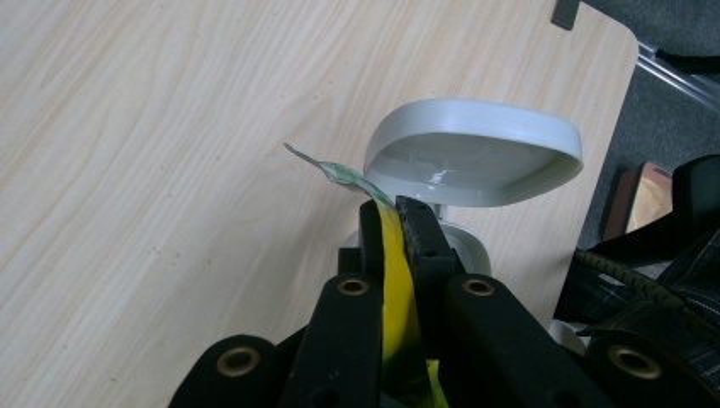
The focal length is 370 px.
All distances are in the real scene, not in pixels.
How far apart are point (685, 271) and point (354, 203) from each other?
0.733ft

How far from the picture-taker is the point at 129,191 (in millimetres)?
260

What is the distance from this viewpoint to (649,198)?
99.1 cm

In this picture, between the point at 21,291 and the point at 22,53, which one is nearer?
the point at 21,291

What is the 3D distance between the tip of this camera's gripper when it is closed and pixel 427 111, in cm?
3.6

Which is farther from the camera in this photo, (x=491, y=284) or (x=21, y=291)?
(x=21, y=291)

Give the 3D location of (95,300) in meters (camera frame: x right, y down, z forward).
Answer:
(-0.176, 0.065, 0.244)

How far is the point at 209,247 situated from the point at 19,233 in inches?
4.85

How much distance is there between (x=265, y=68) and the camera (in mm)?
292

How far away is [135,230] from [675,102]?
1.51 meters

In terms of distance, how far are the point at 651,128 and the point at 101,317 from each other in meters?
1.43

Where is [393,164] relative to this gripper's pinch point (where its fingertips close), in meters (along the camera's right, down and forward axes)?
(0.005, -0.024, 0.050)

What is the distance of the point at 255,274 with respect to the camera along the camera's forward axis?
0.26 meters

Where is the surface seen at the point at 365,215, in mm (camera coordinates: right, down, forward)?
(2, 3, 105)

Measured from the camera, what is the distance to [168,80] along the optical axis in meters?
0.28

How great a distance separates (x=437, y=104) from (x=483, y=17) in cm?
27.7

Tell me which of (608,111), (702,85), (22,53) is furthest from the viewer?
(702,85)

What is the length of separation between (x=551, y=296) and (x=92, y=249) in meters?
0.34

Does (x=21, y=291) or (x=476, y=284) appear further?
(x=21, y=291)

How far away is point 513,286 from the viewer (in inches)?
11.43

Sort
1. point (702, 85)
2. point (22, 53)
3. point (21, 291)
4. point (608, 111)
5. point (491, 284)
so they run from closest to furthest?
point (491, 284)
point (21, 291)
point (22, 53)
point (608, 111)
point (702, 85)

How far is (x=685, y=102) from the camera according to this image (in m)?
1.17

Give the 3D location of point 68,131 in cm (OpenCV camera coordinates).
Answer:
(-20.8, -5.1, 26.1)

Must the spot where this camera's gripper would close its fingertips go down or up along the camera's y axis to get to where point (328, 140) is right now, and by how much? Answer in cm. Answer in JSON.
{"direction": "up", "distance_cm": 5.6}

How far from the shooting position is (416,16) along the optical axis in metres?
0.32

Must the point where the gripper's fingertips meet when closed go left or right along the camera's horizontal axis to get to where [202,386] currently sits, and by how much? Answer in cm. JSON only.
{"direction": "left", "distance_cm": 3.3}

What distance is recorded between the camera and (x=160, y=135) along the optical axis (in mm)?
270
